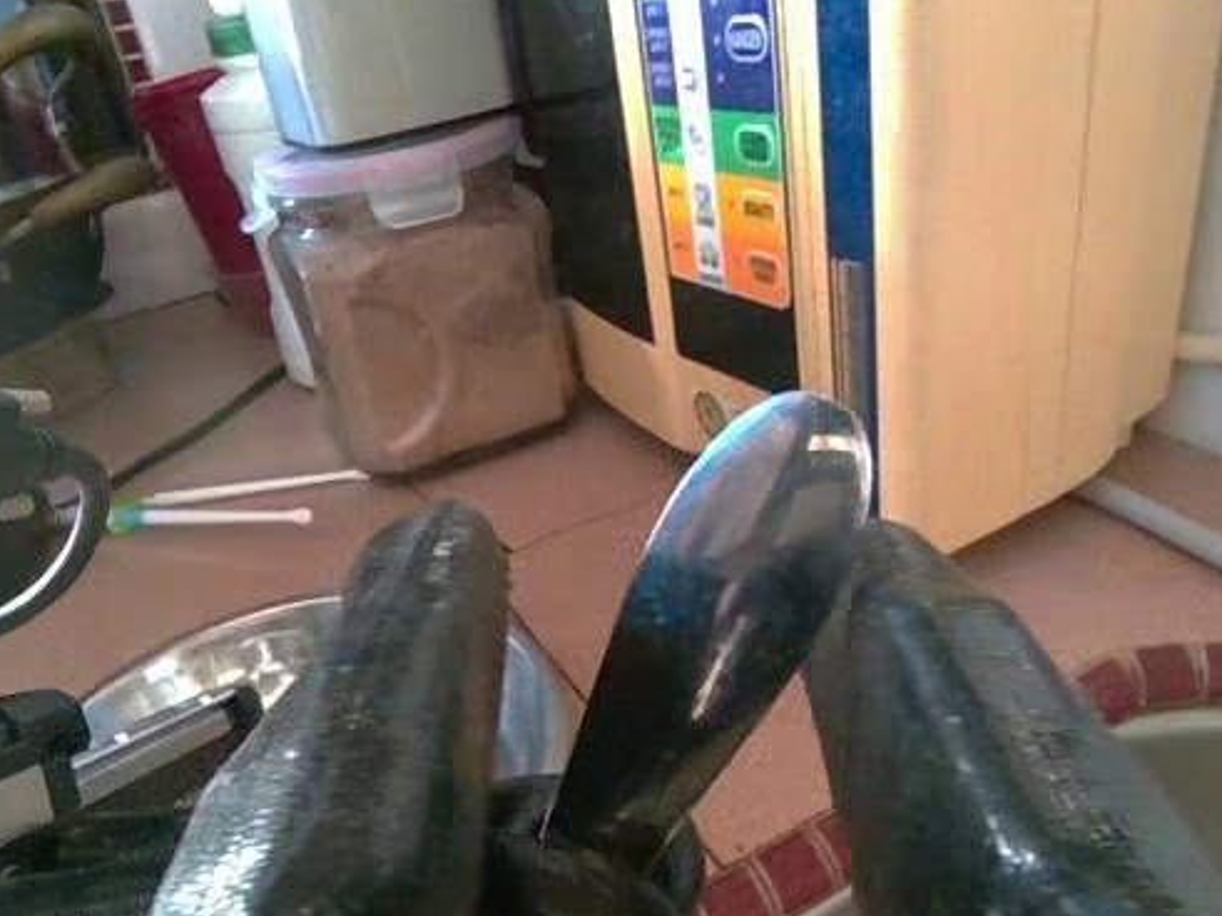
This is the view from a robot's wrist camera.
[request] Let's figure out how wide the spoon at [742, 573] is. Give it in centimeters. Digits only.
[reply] 1.6
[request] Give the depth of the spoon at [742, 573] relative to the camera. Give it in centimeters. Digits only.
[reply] 8.0
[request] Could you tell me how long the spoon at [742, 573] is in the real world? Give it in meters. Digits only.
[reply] 0.046
